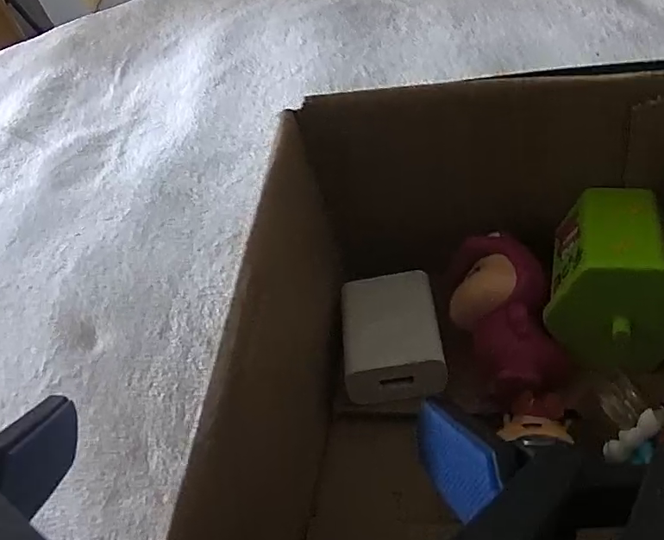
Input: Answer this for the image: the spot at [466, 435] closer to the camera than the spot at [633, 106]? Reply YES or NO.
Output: YES
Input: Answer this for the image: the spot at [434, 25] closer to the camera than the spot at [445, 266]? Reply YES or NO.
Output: NO
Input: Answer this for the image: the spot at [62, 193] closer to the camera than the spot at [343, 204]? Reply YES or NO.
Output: NO
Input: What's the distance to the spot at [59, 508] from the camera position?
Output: 24.7cm
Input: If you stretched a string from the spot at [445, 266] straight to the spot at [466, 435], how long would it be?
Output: 15.1cm
